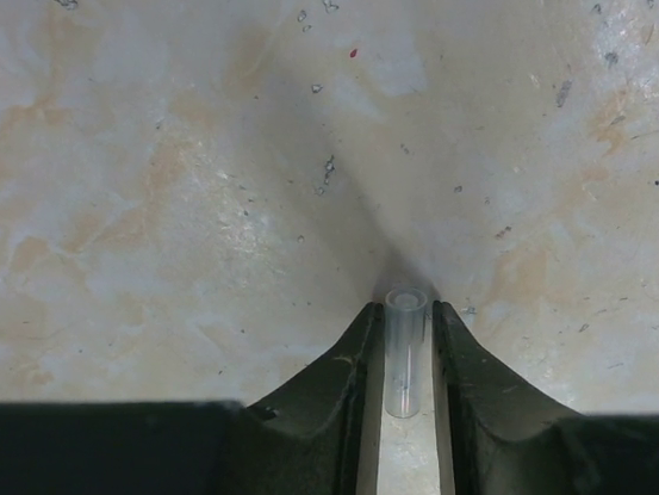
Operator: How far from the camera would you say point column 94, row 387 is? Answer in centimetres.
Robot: I'd say 17.6 centimetres.
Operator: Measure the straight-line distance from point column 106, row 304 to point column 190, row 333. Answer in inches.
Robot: Looks like 1.0 inches.
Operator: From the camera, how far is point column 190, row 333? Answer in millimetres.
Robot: About 162 millimetres.
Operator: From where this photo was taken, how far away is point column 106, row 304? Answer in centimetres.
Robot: About 16.0 centimetres.
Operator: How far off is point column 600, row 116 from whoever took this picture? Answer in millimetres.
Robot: The depth is 118 millimetres.
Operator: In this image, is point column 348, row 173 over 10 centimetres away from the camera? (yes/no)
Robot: yes
